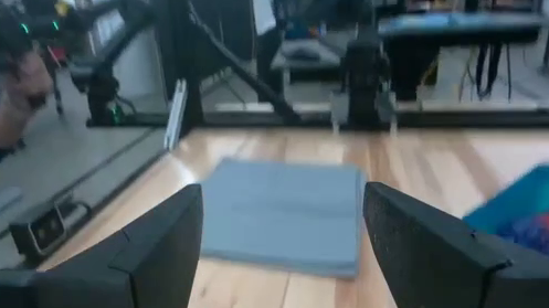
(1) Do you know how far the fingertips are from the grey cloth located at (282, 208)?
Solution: Distance is 36.0 cm.
